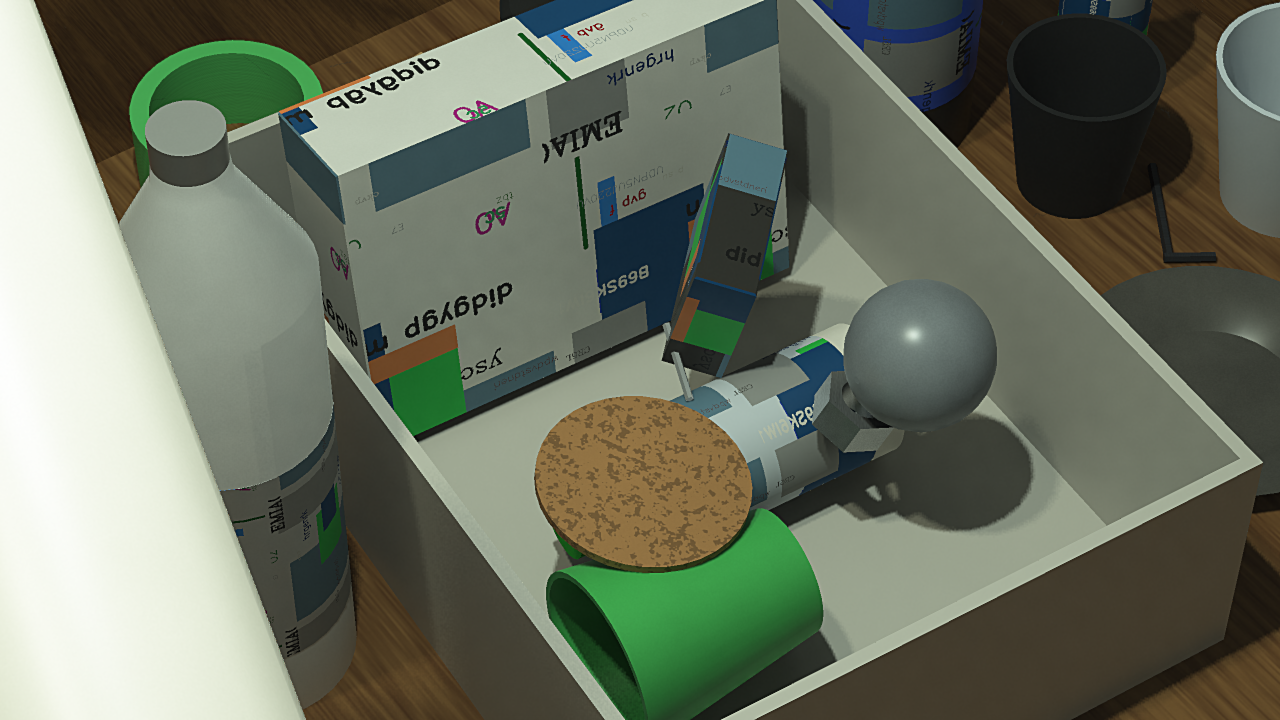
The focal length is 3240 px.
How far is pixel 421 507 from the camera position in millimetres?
1357

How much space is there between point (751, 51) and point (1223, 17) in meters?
1.306

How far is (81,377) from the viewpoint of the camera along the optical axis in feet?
2.217

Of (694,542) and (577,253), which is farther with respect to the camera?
(577,253)

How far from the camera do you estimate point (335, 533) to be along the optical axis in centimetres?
135.2

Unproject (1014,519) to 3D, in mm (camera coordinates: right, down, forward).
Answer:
(170, 72, 1473)

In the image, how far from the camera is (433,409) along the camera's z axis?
149.3 centimetres

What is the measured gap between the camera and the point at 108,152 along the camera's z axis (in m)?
2.586

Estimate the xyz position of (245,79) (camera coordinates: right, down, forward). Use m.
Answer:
(-0.198, -0.141, 1.628)

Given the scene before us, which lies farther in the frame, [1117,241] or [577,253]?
[1117,241]

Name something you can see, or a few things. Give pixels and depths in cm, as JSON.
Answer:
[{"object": "nut", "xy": [845, 420], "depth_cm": 141.2}, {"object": "cup", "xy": [1082, 84], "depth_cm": 161.5}]

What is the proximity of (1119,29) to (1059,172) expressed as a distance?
0.078 metres

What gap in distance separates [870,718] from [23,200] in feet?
2.199

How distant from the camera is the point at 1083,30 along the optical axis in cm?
159.6

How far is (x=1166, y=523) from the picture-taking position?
1331mm

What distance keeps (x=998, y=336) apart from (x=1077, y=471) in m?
0.072

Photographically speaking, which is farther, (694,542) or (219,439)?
(694,542)

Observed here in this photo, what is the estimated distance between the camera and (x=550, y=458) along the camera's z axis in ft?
4.517
